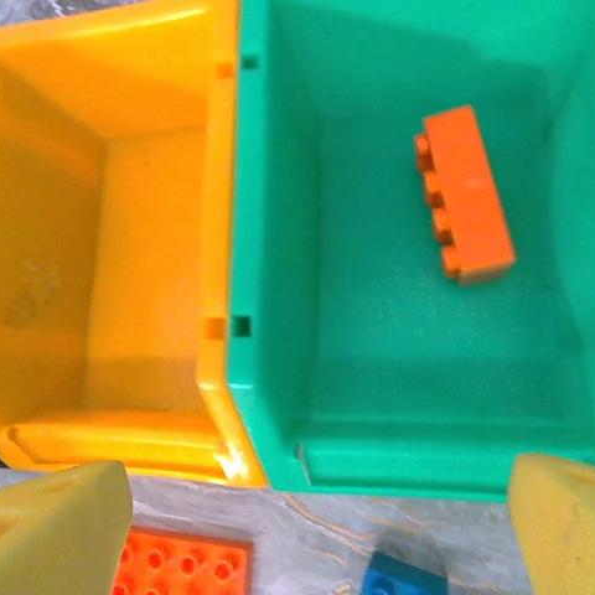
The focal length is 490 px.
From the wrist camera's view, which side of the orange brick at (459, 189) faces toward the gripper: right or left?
Left.
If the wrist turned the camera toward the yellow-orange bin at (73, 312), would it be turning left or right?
Left.
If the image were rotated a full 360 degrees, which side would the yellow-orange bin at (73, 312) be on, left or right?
Left.
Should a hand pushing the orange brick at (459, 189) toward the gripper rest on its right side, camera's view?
Yes.
